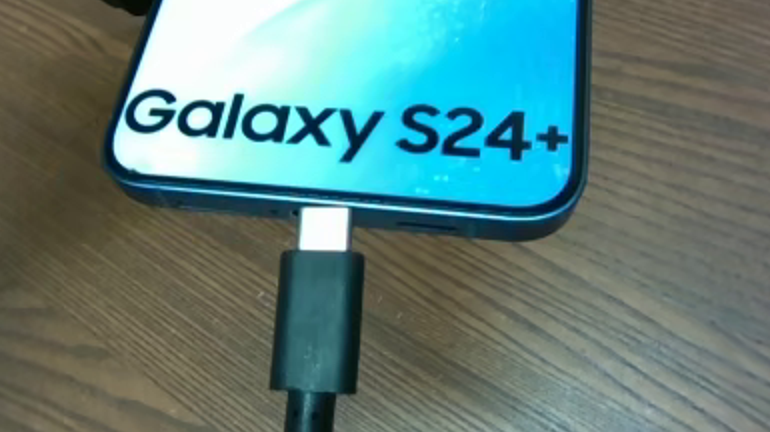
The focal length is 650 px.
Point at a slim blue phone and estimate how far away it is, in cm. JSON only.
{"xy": [363, 65], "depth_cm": 10.4}
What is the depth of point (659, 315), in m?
0.29
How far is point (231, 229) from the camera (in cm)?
35.6
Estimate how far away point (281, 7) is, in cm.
11.0
